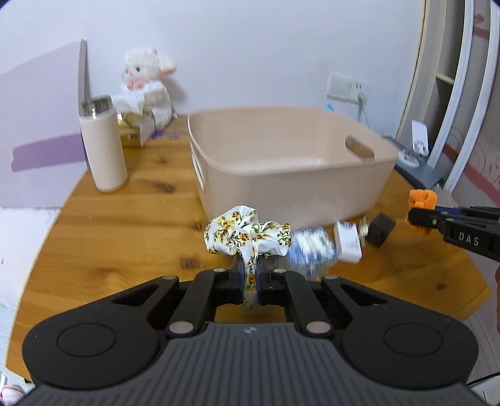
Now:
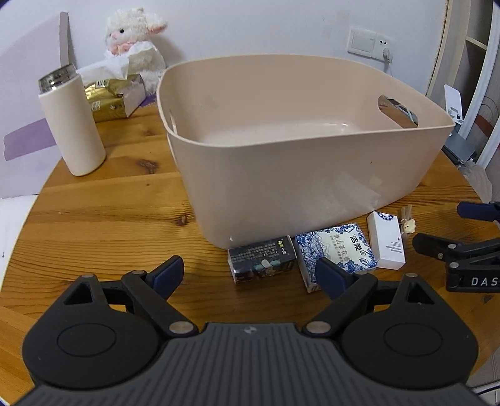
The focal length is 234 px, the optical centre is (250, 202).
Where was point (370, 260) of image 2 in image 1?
[333, 252]
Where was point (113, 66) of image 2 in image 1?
[131, 101]
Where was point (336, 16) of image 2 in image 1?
[318, 65]
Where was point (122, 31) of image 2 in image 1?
[138, 69]
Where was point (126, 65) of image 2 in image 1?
[142, 101]
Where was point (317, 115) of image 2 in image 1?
[297, 153]
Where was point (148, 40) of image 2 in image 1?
[159, 80]
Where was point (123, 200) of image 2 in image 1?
[148, 212]
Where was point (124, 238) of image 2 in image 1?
[152, 238]
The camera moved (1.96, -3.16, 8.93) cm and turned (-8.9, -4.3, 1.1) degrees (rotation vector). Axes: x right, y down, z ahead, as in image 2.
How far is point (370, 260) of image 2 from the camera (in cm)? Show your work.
In image 1: (333, 252)
Lens distortion: too large to triangulate
Depth by eye ~ 17.4 cm
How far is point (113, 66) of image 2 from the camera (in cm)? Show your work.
In image 1: (131, 101)
Lens distortion: too large to triangulate
Depth by eye ~ 33.7 cm
